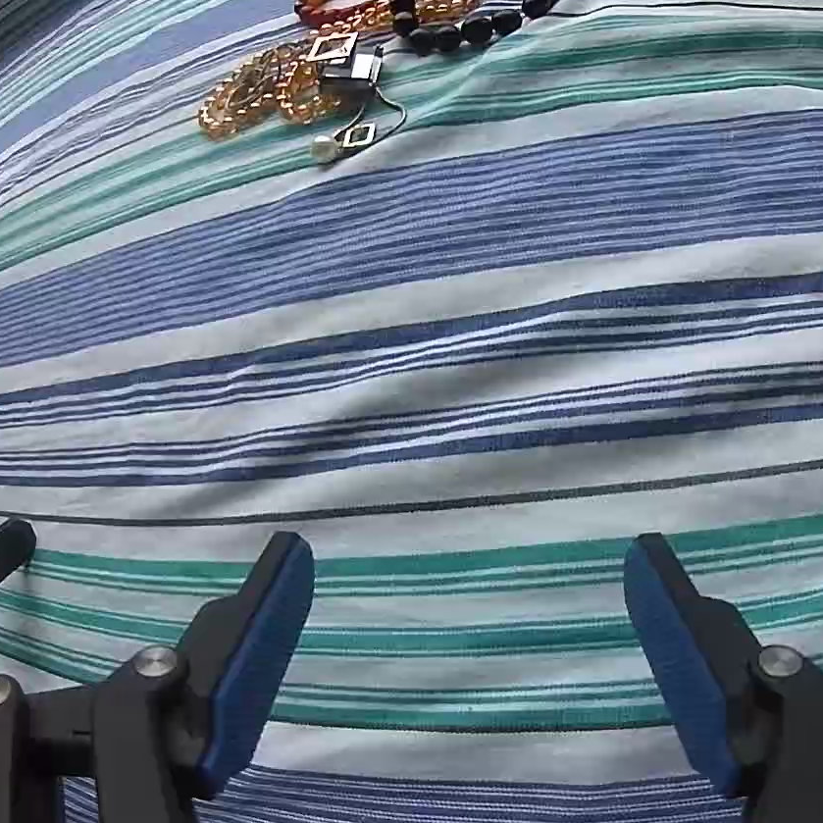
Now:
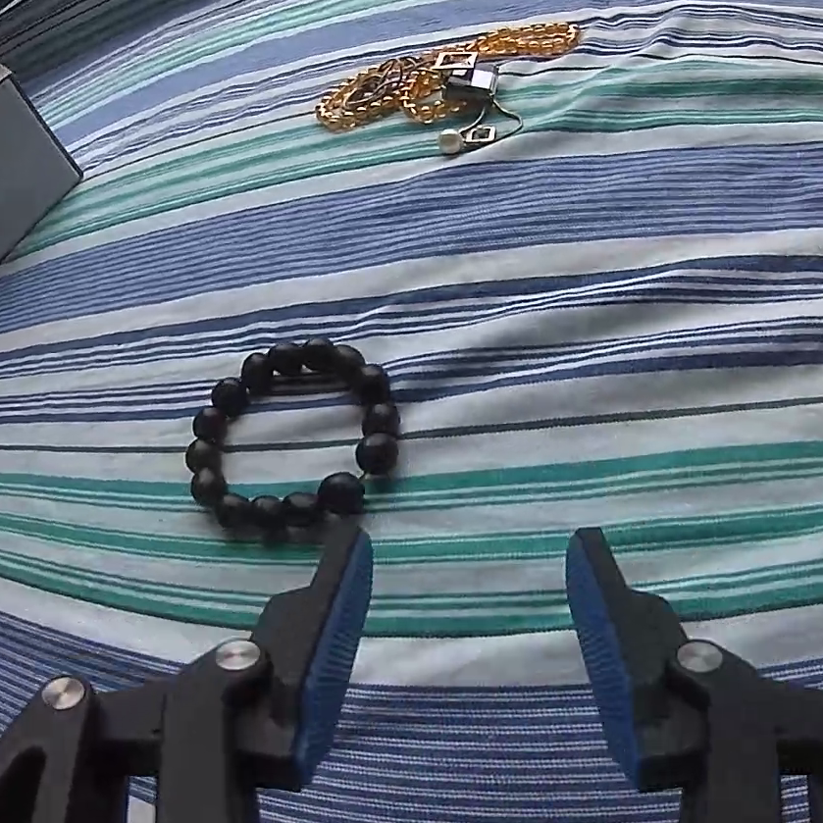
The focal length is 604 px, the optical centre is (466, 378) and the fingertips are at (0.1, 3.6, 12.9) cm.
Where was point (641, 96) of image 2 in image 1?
[543, 69]
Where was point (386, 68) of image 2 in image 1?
[267, 58]
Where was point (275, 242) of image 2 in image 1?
[155, 284]
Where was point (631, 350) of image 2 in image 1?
[500, 421]
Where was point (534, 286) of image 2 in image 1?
[400, 337]
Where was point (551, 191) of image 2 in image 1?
[428, 208]
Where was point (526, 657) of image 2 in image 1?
[390, 751]
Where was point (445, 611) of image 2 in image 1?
[313, 701]
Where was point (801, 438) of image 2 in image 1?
[698, 526]
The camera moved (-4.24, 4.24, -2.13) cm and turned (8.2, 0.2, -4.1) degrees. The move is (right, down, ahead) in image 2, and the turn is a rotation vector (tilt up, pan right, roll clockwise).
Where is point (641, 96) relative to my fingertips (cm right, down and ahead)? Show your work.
Same point in image 1: (543, 69)
Lens distortion: too large to triangulate
Estimated depth ≈ 23.9 cm
Right of the camera ≈ 7.7 cm
Down from the camera ≈ -12.5 cm
From the fingertips = (right, down, depth) - fingertips = (7.7, -12.5, 23.9) - (0.1, 3.6, 12.9) = (7.6, -16.1, 11.0) cm
Between the fingers? no
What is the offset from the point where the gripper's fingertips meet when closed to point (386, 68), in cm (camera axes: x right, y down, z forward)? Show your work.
Same point in image 1: (267, 58)
Lens distortion: too large to triangulate
Estimated depth ≈ 28.8 cm
Right of the camera ≈ -4.2 cm
Down from the camera ≈ -16.5 cm
From the fingertips = (right, down, depth) - fingertips = (-4.2, -16.5, 28.8) - (0.1, 3.6, 12.9) = (-4.3, -20.1, 15.9) cm
Between the fingers? no
